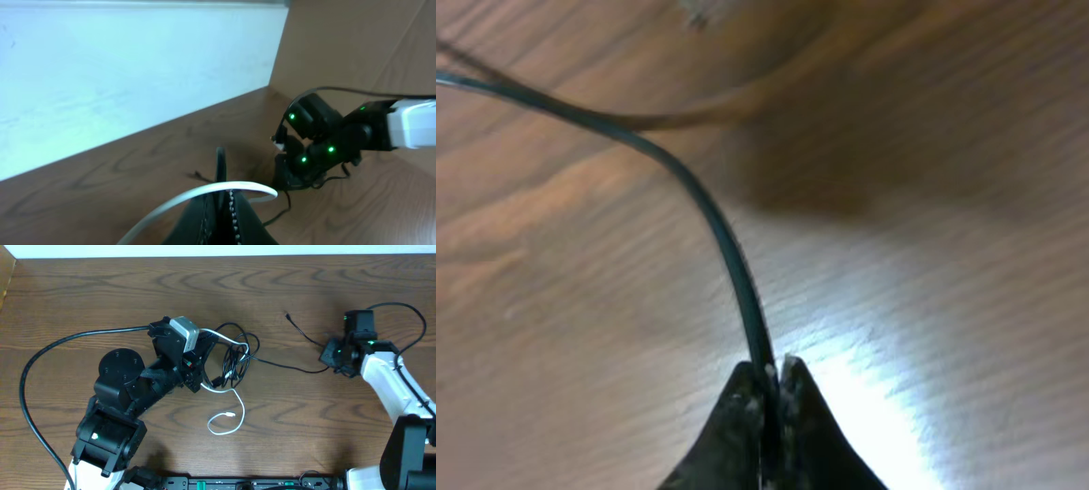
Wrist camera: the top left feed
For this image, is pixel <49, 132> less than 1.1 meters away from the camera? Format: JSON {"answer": true}
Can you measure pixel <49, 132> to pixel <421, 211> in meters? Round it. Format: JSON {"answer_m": 0.98}
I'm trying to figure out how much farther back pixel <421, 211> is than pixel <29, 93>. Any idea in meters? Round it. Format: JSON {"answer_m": 0.16}
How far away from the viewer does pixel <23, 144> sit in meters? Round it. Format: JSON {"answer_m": 0.48}
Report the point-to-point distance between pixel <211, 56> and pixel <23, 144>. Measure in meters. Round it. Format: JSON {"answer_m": 0.55}
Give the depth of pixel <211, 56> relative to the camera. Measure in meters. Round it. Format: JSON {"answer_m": 0.74}
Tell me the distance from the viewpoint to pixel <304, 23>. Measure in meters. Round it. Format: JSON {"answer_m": 0.87}
